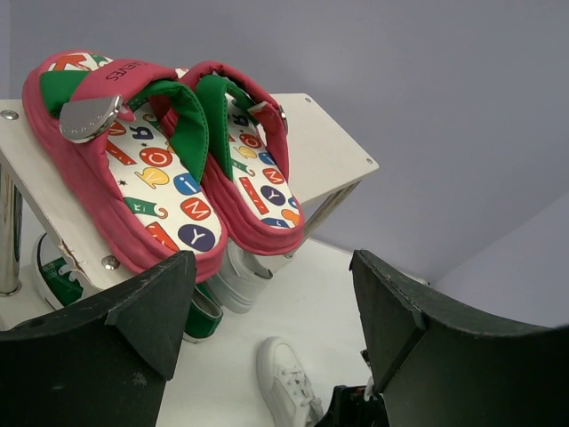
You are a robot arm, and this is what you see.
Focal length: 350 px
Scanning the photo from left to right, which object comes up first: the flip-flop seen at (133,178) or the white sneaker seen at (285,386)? the flip-flop
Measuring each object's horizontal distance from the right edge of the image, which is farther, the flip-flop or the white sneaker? the flip-flop
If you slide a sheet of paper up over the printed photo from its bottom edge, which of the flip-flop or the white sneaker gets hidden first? the white sneaker
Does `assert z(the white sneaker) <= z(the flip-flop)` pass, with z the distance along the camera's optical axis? no
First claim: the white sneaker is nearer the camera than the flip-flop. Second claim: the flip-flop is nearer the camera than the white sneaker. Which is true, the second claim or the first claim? the second claim
